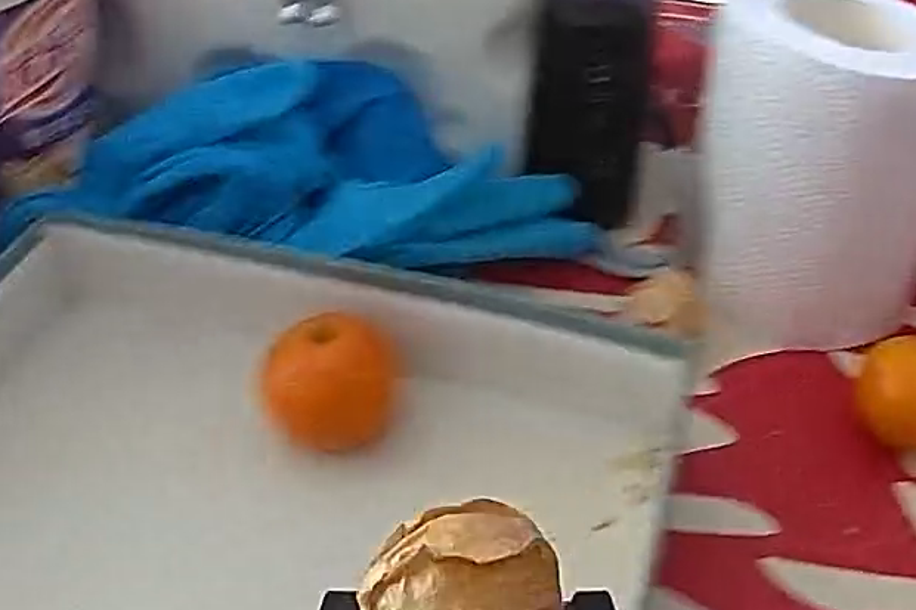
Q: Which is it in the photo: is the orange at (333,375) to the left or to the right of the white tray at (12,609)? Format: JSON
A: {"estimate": "right"}
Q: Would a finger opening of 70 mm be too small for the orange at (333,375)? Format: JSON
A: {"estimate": false}
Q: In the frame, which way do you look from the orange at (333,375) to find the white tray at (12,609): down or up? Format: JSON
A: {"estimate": "down"}
